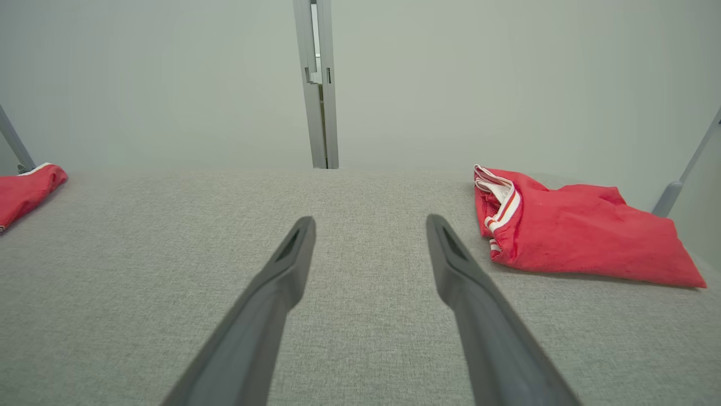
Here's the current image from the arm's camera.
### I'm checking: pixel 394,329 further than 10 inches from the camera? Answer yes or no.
No.

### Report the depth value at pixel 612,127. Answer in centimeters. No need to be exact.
68 centimeters.

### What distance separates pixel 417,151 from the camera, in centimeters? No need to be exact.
76 centimeters.

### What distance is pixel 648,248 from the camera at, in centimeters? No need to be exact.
25 centimeters.

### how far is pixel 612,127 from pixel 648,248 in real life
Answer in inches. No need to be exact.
24 inches.

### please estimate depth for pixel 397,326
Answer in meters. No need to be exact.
0.21 meters.

